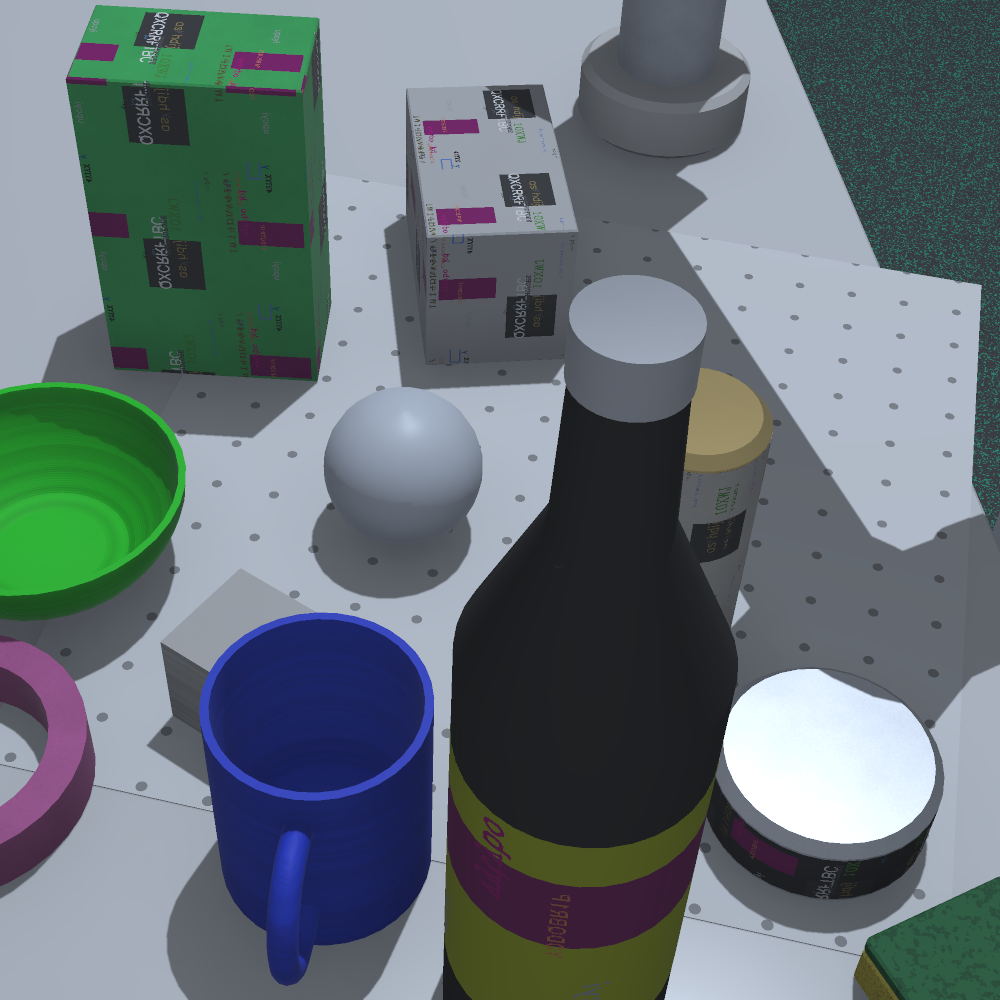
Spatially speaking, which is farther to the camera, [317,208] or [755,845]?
[317,208]

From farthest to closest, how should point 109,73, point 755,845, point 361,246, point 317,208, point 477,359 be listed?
point 361,246
point 477,359
point 317,208
point 109,73
point 755,845

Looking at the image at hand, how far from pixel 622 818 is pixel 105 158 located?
40.1 cm

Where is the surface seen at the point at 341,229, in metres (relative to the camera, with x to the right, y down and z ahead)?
(-0.082, -0.140, 0.874)

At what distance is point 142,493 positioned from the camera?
0.72 metres

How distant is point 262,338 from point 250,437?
0.05m

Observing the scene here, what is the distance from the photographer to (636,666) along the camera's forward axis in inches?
16.22

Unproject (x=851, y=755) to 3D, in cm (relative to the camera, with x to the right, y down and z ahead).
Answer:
(12.8, 9.3, 61.3)

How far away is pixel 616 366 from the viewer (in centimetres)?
35.7

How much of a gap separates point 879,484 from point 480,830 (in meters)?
0.36

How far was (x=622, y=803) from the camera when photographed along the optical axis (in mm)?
434

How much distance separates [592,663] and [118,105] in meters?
0.39

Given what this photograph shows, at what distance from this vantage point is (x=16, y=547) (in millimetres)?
708

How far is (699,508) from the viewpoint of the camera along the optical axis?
58.9 cm

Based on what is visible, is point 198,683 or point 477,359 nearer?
point 198,683

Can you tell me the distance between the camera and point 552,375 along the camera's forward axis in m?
0.80

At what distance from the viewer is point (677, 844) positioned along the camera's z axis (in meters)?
0.47
